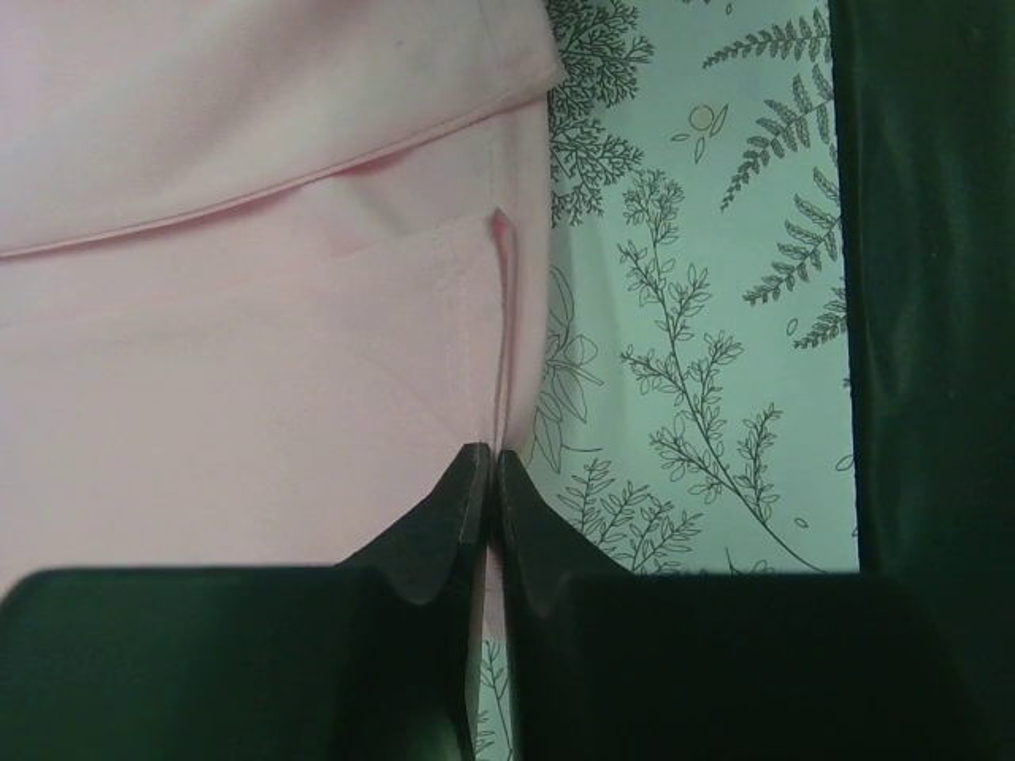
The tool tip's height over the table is 42 mm.
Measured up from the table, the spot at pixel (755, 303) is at 0 mm.
